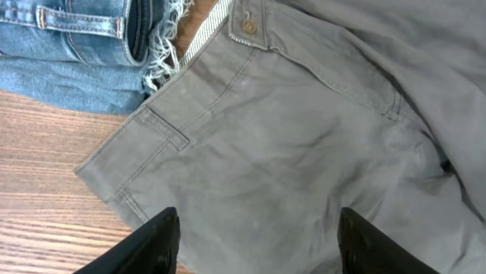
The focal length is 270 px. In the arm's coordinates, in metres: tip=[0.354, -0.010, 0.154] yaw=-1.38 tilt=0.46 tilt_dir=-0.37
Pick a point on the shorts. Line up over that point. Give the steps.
Shorts: at (310, 141)
Going straight down, the gripper lands at: (216, 149)
Gap right in the picture ~ 0.093 m
Gap up in the picture ~ 0.006 m
Picture right, in the arm's axes = (cos(yaw), sin(yaw)) = (cos(-1.38), sin(-1.38)) = (0.190, -0.982)
Picture up, in the arm's axes = (-sin(yaw), cos(yaw)) = (0.982, 0.190)
Move = gap right * picture right + gap up * picture up = 0.093 * (0.190, -0.982) + 0.006 * (0.982, 0.190) = (0.024, -0.090) m
New position = tip + move = (0.354, -0.010) + (0.024, -0.090) = (0.378, -0.100) m
Length of the move = sqrt(0.024**2 + (-0.090)**2) = 0.093 m
Lined up before moving (within 0.02 m)? 0.093 >= 0.02, so no
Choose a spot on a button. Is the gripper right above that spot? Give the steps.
Button: at (249, 26)
Going straight down, the gripper lands at: (216, 149)
Gap right in the picture ~ 0.029 m
Gap up in the picture ~ 0.114 m
Picture right, in the arm's axes = (cos(yaw), sin(yaw)) = (cos(-1.38), sin(-1.38)) = (0.190, -0.982)
Picture up, in the arm's axes = (-sin(yaw), cos(yaw)) = (0.982, 0.190)
Move = gap right * picture right + gap up * picture up = 0.029 * (0.190, -0.982) + 0.114 * (0.982, 0.190) = (0.117, -0.007) m
New position = tip + move = (0.354, -0.010) + (0.117, -0.007) = (0.471, -0.017) m
Length of the move = sqrt(0.117**2 + (-0.007)**2) = 0.117 m
Lined up (within 0.02 m)? 0.117 >= 0.02, so no
